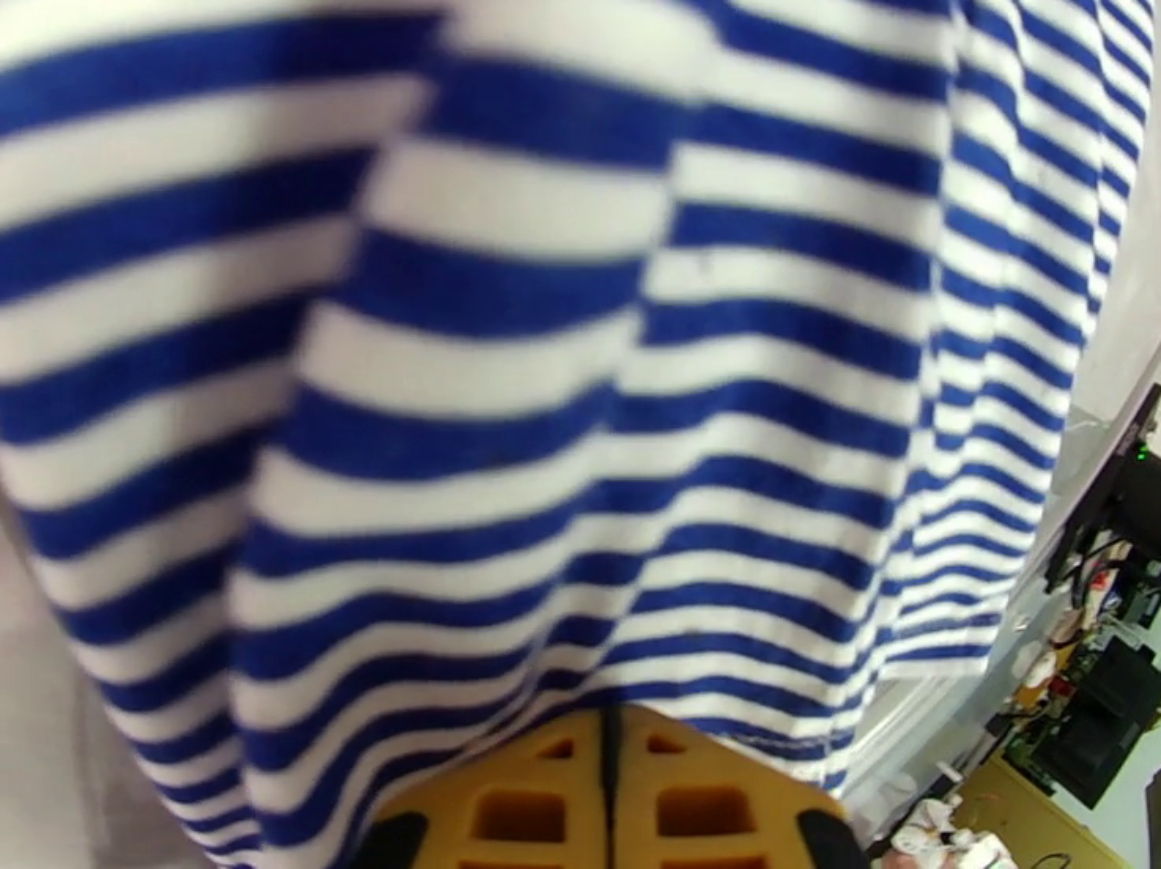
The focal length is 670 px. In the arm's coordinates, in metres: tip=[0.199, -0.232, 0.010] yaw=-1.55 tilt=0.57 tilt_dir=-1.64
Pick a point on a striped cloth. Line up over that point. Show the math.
Striped cloth: at (531, 315)
Going straight down, the gripper lands at: (615, 711)
Offset right in the image ≈ -0.014 m
Offset up in the image ≈ 0.069 m
Image right, in the arm's axes = (cos(yaw), sin(yaw)) = (cos(-1.55), sin(-1.55)) = (0.021, -1.000)
Image up, in the arm's axes = (-sin(yaw), cos(yaw)) = (1.000, 0.021)
Move = offset right × image right + offset up × image up = -0.014 × (0.021, -1.000) + 0.069 × (1.000, 0.021) = (0.069, 0.015) m
Goal = tip + move = (0.199, -0.232) + (0.069, 0.015) = (0.268, -0.217) m
Distance to move = √(0.069² + 0.015²) = 0.071 m
Lined up before moving (within 0.02 m)? 0.071 ≥ 0.02, so no
